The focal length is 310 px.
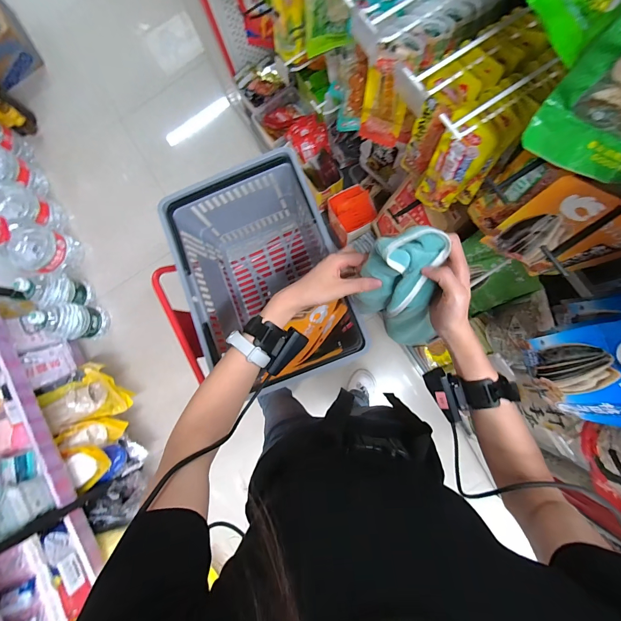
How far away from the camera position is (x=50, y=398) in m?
1.232

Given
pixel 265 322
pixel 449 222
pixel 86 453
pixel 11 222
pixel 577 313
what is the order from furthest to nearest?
pixel 11 222 → pixel 86 453 → pixel 449 222 → pixel 577 313 → pixel 265 322

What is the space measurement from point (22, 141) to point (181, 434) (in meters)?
2.439

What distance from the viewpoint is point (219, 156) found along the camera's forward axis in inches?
71.65

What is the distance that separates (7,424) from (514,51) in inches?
65.89

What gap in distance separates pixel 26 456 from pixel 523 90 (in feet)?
5.347

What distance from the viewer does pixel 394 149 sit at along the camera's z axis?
2.691 feet

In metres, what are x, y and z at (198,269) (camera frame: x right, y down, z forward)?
(-0.229, -0.084, 0.642)

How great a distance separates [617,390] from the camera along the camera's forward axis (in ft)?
1.350

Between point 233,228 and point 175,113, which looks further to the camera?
point 175,113

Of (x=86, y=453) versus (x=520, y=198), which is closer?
(x=520, y=198)

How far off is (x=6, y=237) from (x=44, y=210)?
0.991 ft

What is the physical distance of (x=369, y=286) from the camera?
401 mm

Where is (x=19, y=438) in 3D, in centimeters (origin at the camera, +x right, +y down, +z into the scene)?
(-102.4, 45.0, 110.2)

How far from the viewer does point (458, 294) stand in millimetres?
344

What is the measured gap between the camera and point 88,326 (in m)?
1.529

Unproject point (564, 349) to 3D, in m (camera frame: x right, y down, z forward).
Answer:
(0.374, 0.058, 0.460)

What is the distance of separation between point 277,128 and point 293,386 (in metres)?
1.055

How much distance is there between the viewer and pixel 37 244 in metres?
1.470

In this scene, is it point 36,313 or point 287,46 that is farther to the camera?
point 36,313

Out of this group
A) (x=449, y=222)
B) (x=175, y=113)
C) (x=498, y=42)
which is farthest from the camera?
(x=175, y=113)

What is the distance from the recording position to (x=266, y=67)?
4.028ft

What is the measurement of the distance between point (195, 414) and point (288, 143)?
3.666ft
